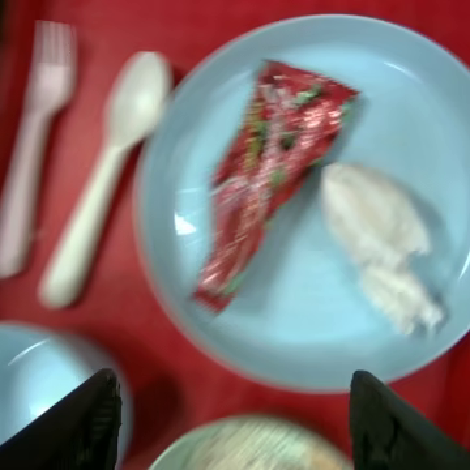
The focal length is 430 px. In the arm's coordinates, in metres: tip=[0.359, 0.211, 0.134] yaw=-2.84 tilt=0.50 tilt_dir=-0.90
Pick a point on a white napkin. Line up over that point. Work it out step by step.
White napkin: at (381, 248)
Spot straight below the gripper: (284, 308)
Gap right in the image ~ 0.046 m
Gap up in the image ~ 0.032 m
Image right, in the arm's axes = (cos(yaw), sin(yaw)) = (cos(-2.84), sin(-2.84)) = (-0.955, -0.297)
Image up, in the arm's axes = (-sin(yaw), cos(yaw)) = (0.297, -0.955)
Move = gap right * image right + gap up * image up = 0.046 * (-0.955, -0.297) + 0.032 * (0.297, -0.955) = (-0.034, -0.044) m
New position = tip + move = (0.359, 0.211) + (-0.034, -0.044) = (0.325, 0.167) m
Distance to move = sqrt((-0.034)**2 + (-0.044)**2) = 0.056 m
Lined up before the move (within 0.02 m)? 0.056 >= 0.02, so no
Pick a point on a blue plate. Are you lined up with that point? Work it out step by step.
Blue plate: at (328, 325)
Spot straight below the gripper: (284, 308)
Gap right in the image ~ 0.022 m
Gap up in the image ~ -0.009 m
Image right, in the arm's axes = (cos(yaw), sin(yaw)) = (cos(-2.84), sin(-2.84)) = (-0.955, -0.297)
Image up, in the arm's axes = (-sin(yaw), cos(yaw)) = (0.297, -0.955)
Move = gap right * image right + gap up * image up = 0.022 * (-0.955, -0.297) + (-0.009) * (0.297, -0.955) = (-0.024, 0.002) m
New position = tip + move = (0.359, 0.211) + (-0.024, 0.002) = (0.335, 0.213) m
Distance to move = sqrt((-0.024)**2 + 0.002**2) = 0.024 m
Lined up (within 0.02 m)? 0.024 >= 0.02, so no
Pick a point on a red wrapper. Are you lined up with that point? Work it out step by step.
Red wrapper: at (269, 170)
Spot straight below the gripper: (284, 308)
Gap right in the image ~ -0.007 m
Gap up in the image ~ 0.072 m
Image right, in the arm's axes = (cos(yaw), sin(yaw)) = (cos(-2.84), sin(-2.84)) = (-0.955, -0.297)
Image up, in the arm's axes = (-sin(yaw), cos(yaw)) = (0.297, -0.955)
Move = gap right * image right + gap up * image up = -0.007 * (-0.955, -0.297) + 0.072 * (0.297, -0.955) = (0.028, -0.067) m
New position = tip + move = (0.359, 0.211) + (0.028, -0.067) = (0.387, 0.144) m
Distance to move = sqrt(0.028**2 + (-0.067)**2) = 0.073 m
Lined up (within 0.02 m)? 0.073 >= 0.02, so no
